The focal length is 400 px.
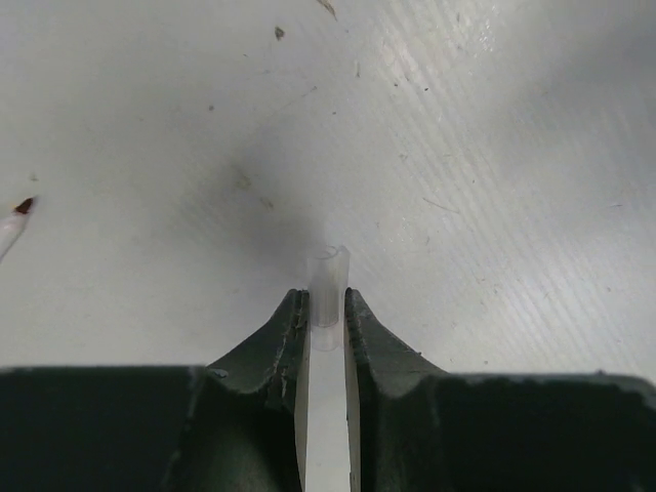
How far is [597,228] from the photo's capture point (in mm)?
160

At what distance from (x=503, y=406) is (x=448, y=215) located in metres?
0.13

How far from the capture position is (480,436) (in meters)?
0.03

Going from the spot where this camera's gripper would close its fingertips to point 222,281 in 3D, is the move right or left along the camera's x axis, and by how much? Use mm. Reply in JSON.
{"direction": "left", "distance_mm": 45}

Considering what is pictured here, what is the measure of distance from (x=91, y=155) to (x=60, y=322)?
8.1 cm

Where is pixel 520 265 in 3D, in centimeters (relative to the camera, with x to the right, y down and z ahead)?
(8.0, 0.7, 16.7)

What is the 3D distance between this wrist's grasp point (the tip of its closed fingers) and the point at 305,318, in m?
0.04

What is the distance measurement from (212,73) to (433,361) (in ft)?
0.50

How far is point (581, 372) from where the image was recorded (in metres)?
0.19

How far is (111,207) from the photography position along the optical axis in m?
0.16

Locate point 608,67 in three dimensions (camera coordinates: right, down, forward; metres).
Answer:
(0.097, -0.063, 0.137)

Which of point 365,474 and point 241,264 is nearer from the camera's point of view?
point 365,474

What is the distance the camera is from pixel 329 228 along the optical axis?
0.16 m

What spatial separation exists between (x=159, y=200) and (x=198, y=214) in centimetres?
1.6

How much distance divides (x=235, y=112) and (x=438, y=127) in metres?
0.07

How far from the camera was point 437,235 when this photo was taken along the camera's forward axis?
0.532ft

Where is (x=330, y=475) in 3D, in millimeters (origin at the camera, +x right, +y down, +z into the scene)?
(1, 122, 216)

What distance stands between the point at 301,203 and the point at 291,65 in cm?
5.0

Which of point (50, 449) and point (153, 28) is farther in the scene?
point (153, 28)

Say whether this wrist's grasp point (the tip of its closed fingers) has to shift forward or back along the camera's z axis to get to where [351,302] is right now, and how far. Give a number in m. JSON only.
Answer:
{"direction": "back", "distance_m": 0.025}

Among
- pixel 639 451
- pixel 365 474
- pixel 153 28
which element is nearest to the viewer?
pixel 639 451

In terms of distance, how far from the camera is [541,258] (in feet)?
0.54

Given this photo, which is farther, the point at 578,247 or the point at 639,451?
the point at 578,247

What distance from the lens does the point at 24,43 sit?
0.14 metres

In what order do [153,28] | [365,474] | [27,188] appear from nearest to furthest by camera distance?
[365,474], [153,28], [27,188]

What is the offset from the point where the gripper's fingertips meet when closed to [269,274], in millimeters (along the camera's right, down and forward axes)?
(-25, -8, 21)

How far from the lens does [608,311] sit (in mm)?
174
